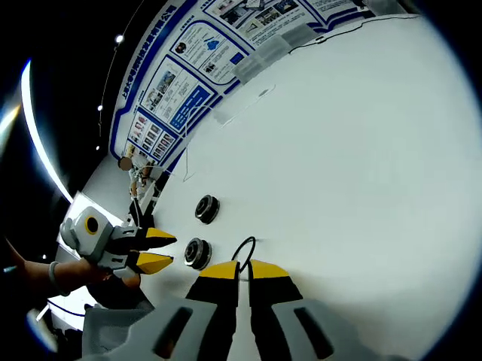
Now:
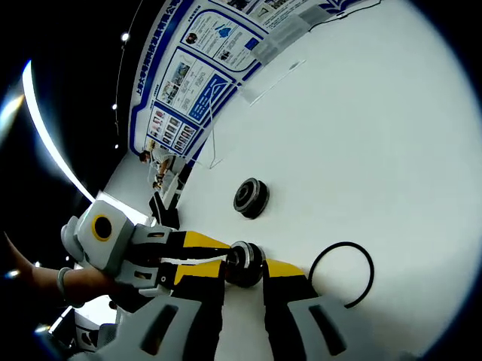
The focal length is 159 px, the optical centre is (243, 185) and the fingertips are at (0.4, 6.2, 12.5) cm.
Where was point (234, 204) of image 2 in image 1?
[195, 212]
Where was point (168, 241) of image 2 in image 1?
[136, 235]
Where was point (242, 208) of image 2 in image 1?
[199, 216]
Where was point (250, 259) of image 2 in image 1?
[200, 251]
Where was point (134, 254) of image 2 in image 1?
[112, 246]
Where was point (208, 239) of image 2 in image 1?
[163, 232]
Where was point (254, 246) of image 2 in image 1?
[205, 242]
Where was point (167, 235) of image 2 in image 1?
[136, 231]
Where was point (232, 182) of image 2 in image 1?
[197, 195]
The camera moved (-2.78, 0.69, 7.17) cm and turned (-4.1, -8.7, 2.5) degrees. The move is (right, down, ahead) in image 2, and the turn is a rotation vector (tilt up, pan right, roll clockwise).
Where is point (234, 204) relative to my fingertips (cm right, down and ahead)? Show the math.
In image 1: (195, 212)
Lens distortion: too large to triangulate
Depth ≈ 18.3 cm
Right of the camera = (x − centre x) × depth / focal length = (234 − 243) × 18.3 / 159 = -1.0 cm
Down from the camera = (y − centre y) × depth / focal length = (204 − 185) × 18.3 / 159 = 2.2 cm
From the fingertips = (right, down, depth) − fingertips = (-1.0, 2.2, 18.3) − (0.4, 6.2, 12.5) = (-1.4, -4.0, 5.8) cm
Would the fingertips close on that exact spot? no
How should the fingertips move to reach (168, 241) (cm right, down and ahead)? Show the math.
In image 1: (136, 235)
Lens distortion: too large to triangulate
Depth ≈ 14.5 cm
Right of the camera ≈ -7.8 cm
Down from the camera ≈ 5.7 cm
From the fingertips = (right, down, depth) − fingertips = (-7.8, 5.7, 14.5) − (0.4, 6.2, 12.5) = (-8.2, -0.5, 2.0) cm
Would the fingertips close on that exact spot? no
